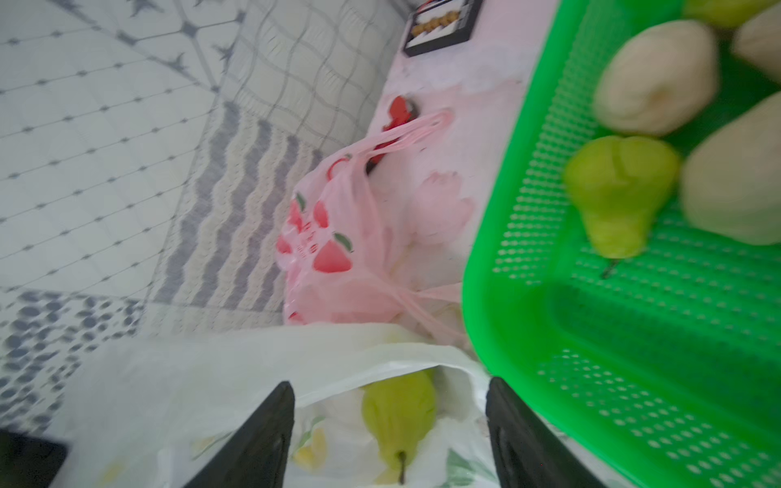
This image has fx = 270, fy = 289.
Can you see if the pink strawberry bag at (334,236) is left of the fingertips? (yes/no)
yes
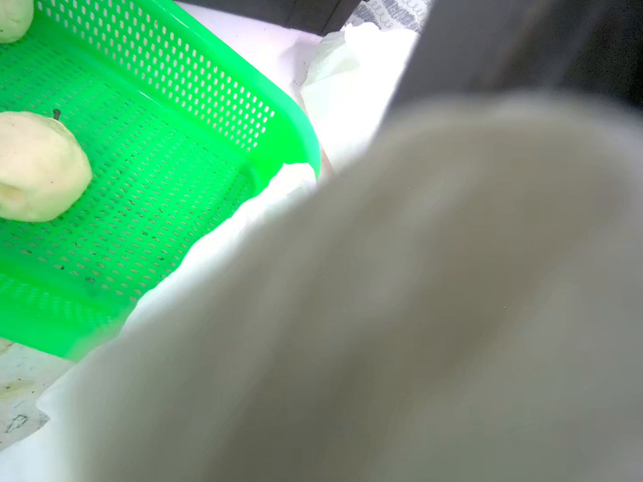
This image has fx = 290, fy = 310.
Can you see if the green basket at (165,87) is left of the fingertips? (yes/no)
yes
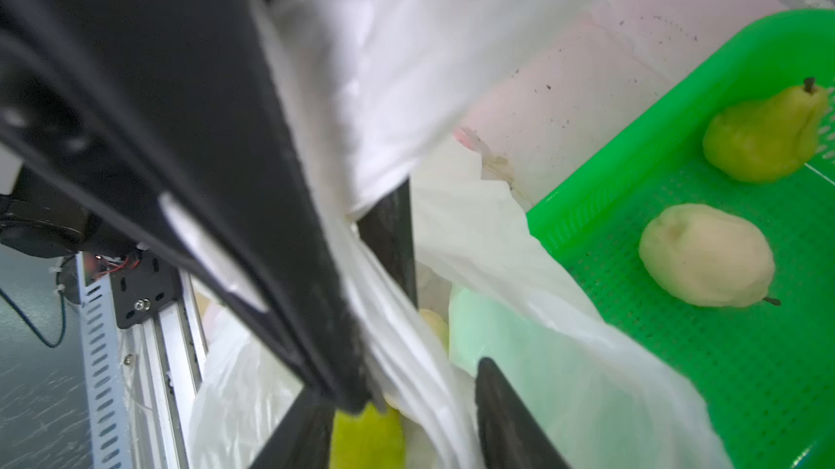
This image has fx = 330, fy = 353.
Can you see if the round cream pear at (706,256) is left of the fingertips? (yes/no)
no
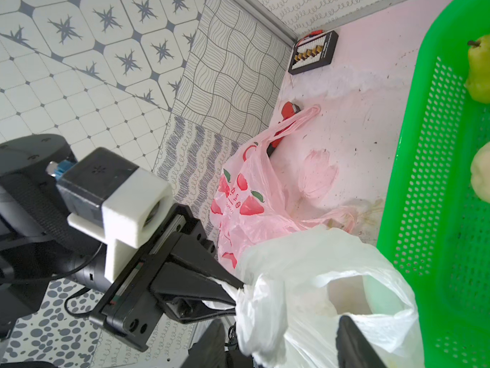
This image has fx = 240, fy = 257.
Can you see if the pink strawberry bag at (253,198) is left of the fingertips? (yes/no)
yes
